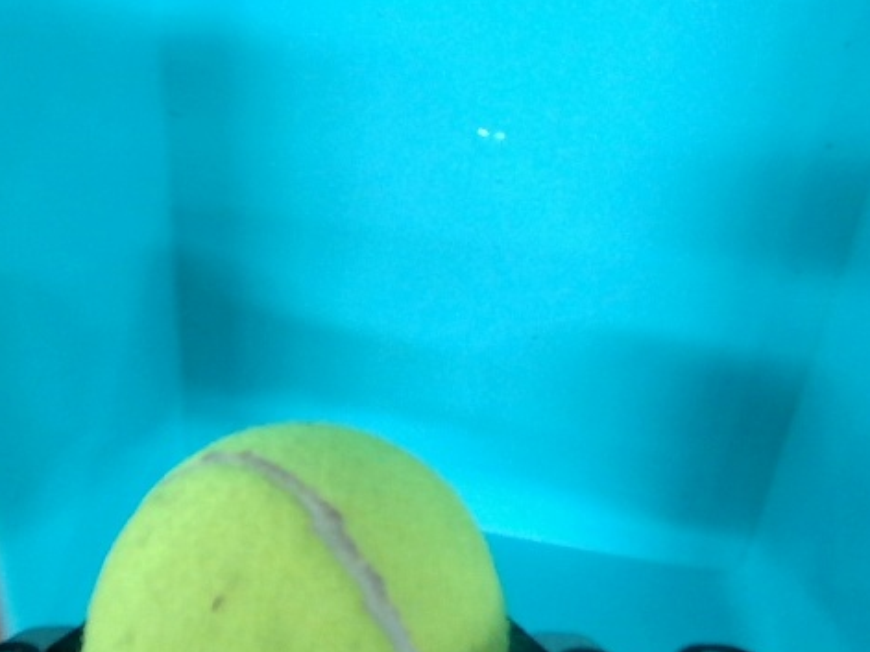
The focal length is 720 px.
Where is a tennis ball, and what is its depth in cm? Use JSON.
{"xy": [296, 604], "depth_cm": 9.3}
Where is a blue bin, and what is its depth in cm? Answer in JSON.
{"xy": [542, 180], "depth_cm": 22.2}
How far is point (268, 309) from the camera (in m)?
0.261
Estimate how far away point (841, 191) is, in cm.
21.0
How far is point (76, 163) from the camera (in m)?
0.197
